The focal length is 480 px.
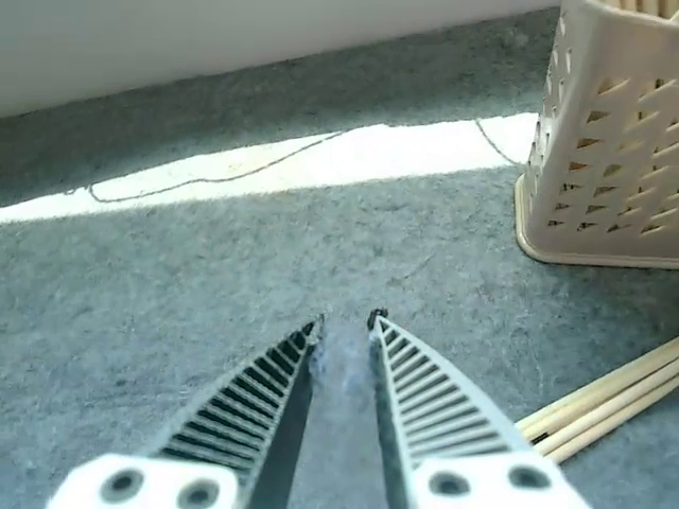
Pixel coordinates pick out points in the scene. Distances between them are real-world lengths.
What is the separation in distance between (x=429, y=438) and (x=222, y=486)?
0.038 meters

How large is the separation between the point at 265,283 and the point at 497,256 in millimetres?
148

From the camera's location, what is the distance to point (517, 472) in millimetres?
77

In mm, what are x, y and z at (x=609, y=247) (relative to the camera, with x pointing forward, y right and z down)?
(272, 153, -3)

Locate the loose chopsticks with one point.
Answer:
(605, 402)

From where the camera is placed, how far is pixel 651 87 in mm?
181

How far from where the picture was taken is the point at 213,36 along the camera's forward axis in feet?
1.392

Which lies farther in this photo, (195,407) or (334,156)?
(334,156)

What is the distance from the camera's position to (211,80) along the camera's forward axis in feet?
1.464

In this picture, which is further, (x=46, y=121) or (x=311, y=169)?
(x=46, y=121)

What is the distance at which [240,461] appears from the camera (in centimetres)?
8.4

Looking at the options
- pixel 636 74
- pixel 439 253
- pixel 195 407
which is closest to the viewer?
pixel 195 407

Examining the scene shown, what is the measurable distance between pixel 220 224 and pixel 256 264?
4.9 cm

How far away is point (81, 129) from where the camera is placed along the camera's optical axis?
0.434 metres

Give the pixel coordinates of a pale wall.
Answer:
(212, 42)

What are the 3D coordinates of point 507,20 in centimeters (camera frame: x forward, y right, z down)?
(43.2, 15.2, -21.0)

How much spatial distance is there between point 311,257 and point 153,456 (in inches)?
9.37

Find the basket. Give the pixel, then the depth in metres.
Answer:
(609, 159), 0.216 metres

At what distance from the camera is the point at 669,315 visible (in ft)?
0.856

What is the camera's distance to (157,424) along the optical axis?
27.0cm
